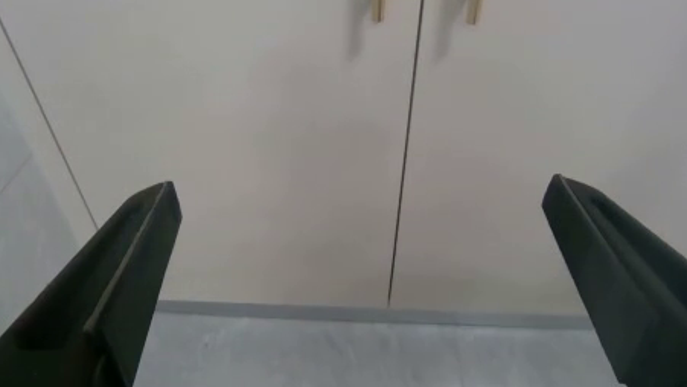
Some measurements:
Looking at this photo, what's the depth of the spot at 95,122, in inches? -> approx. 20.3 inches
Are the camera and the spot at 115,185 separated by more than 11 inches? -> yep
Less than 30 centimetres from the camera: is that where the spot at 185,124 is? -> nope
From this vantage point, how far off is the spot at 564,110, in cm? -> approx. 49.9 centimetres
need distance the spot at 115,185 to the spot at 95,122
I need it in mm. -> approx. 87 millimetres
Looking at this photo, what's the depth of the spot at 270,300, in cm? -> approx. 72.0 centimetres
